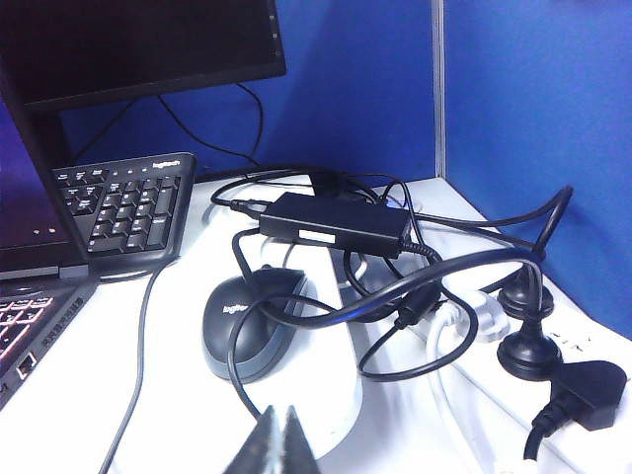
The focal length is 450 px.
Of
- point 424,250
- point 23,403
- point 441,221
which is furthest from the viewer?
point 441,221

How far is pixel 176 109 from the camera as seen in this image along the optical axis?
0.613 meters

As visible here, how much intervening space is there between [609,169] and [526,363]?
0.507 feet

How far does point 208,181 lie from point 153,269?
10.19 inches

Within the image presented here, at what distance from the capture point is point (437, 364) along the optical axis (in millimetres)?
223

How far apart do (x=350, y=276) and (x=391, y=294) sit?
207 mm

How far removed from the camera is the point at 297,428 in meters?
0.086

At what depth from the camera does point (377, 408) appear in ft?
1.025

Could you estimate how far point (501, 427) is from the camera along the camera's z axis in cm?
28.6

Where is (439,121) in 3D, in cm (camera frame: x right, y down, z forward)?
(17.3, -16.6, 65.7)

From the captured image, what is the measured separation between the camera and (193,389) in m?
0.265

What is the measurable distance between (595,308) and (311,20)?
0.467m

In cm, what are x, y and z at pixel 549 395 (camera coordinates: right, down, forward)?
(13.6, 9.5, 26.9)

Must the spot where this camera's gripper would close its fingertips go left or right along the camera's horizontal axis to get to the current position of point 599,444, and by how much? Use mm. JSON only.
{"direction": "right", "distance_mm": 157}

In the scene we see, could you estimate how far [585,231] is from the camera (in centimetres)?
35.9

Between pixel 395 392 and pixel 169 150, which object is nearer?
pixel 395 392

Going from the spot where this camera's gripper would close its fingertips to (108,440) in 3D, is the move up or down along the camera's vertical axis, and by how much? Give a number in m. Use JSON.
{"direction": "down", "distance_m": 0.072}

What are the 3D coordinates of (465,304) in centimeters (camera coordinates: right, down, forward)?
(8.3, 4.0, 25.9)

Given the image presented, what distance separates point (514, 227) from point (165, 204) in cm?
36.1

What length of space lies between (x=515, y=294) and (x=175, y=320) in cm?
25.1

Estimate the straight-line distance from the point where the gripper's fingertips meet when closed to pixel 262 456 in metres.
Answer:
0.018

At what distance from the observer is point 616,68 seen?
0.298 m

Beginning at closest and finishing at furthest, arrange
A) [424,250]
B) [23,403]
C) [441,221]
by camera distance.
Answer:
[23,403] < [424,250] < [441,221]

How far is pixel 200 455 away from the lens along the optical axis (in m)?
0.226

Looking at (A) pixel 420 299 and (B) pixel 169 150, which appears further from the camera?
(B) pixel 169 150

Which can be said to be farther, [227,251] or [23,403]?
[227,251]

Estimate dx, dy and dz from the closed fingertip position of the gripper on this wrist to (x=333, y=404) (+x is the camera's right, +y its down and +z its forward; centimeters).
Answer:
(1.5, 5.4, 14.8)
